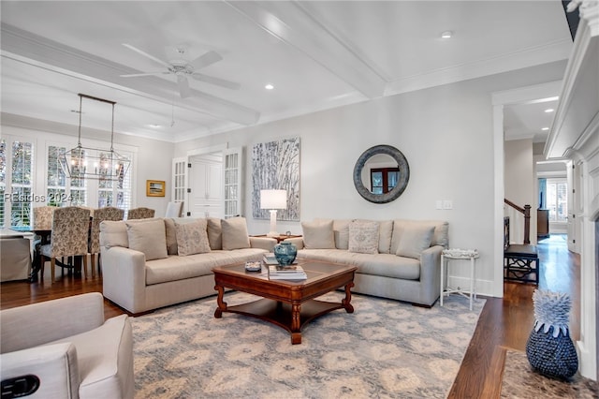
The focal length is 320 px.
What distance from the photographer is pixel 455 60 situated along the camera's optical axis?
12.7ft

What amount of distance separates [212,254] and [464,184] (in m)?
3.22

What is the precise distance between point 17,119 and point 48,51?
3.21 metres

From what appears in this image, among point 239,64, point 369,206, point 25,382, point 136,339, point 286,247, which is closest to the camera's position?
point 25,382

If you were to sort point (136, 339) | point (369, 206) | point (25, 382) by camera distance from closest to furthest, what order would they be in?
point (25, 382)
point (136, 339)
point (369, 206)

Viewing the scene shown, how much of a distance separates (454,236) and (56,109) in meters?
6.75

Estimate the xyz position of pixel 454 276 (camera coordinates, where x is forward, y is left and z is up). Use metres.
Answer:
(4.07, -1.94, -0.97)

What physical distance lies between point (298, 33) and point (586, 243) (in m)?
2.78

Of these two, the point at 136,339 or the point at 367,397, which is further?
the point at 136,339

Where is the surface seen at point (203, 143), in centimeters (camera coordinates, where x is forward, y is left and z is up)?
(730, 216, 125)

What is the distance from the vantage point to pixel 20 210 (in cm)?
577

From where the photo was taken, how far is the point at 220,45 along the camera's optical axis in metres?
3.51

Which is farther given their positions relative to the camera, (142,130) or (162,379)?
(142,130)

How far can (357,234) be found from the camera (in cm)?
432

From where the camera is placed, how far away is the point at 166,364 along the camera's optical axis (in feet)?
6.95

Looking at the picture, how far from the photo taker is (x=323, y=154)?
5.29 m

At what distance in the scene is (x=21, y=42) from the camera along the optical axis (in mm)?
3332

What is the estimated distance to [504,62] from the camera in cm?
375

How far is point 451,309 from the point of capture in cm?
334

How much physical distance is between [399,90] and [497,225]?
7.06ft

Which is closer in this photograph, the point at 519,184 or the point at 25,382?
the point at 25,382

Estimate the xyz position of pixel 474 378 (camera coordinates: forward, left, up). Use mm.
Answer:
(2000, -1076, -1104)

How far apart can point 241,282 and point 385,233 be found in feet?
7.13
